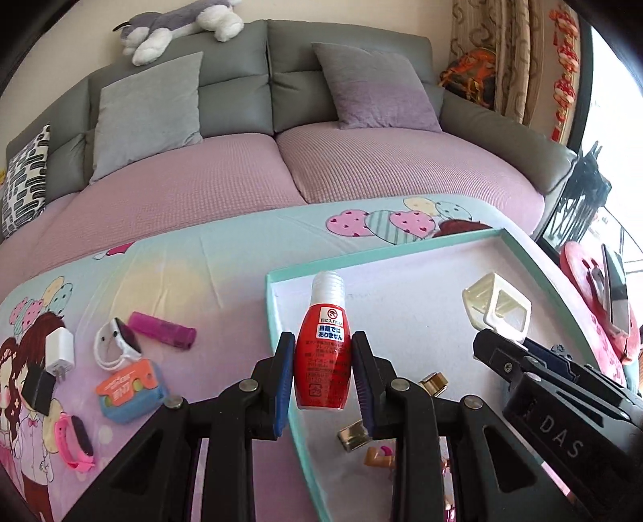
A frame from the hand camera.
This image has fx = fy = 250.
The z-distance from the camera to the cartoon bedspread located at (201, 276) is 9.3 inches.
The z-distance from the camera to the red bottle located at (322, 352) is 4.2 inches.
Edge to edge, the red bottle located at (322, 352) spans 1.0 inches.
